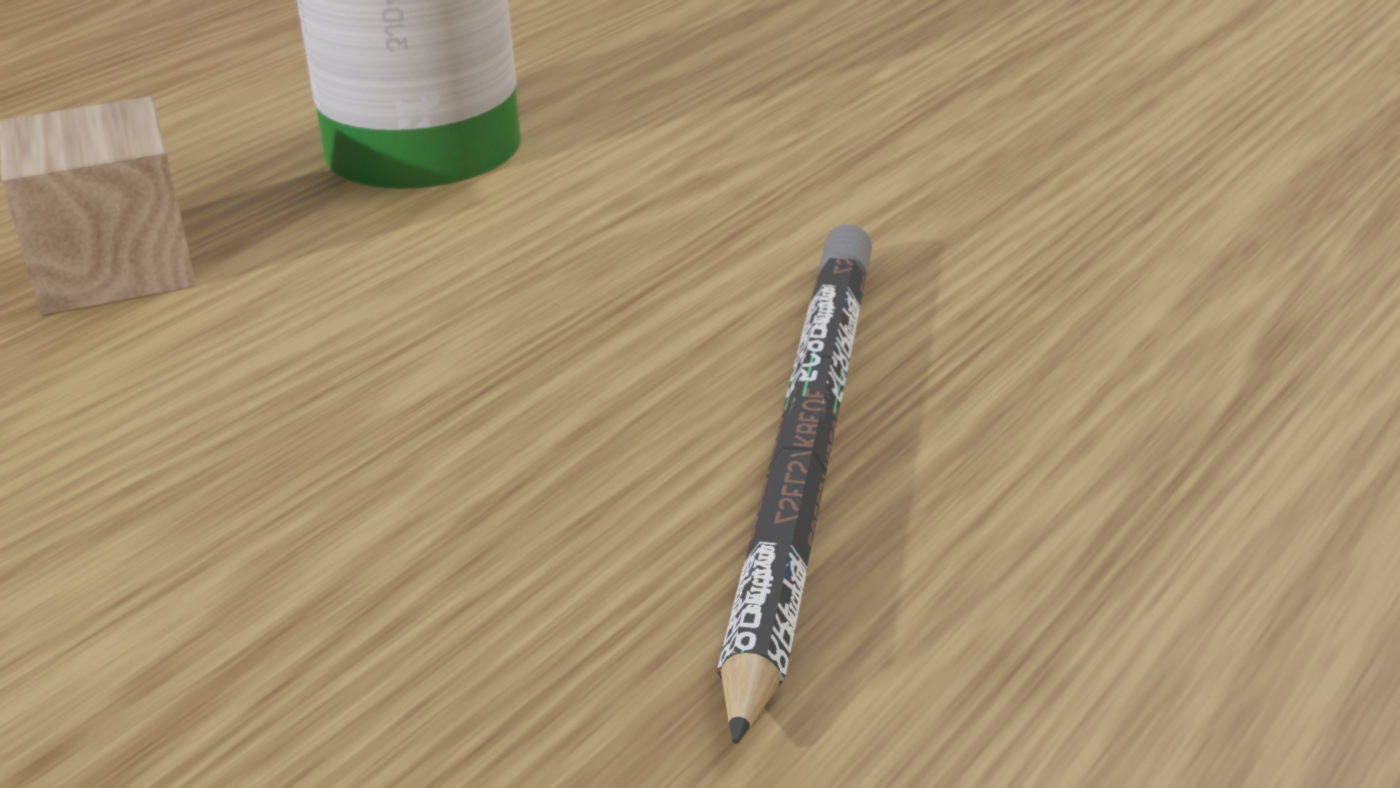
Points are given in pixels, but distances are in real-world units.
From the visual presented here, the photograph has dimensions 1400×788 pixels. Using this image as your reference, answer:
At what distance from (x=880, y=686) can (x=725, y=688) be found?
0.079 ft

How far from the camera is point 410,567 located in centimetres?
26.7

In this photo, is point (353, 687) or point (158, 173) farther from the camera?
point (158, 173)

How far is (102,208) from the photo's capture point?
0.333 meters

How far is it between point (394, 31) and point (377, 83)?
0.044ft

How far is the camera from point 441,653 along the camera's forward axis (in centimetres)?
24.9

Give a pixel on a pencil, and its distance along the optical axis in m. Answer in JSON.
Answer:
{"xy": [793, 486], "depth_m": 0.266}

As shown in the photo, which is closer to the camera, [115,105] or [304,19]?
[115,105]

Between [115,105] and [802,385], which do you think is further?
[115,105]

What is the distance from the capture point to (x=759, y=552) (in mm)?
252

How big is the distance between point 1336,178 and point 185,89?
29.1 cm

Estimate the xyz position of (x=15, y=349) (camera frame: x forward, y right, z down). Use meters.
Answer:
(0.329, -0.136, -0.009)

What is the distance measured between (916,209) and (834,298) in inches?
2.37

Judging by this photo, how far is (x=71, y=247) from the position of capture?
0.334m

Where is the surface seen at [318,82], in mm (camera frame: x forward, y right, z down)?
(382, -88, -72)

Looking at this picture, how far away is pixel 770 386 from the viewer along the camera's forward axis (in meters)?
0.309

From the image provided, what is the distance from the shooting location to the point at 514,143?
399 mm

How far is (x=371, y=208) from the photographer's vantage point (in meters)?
0.377
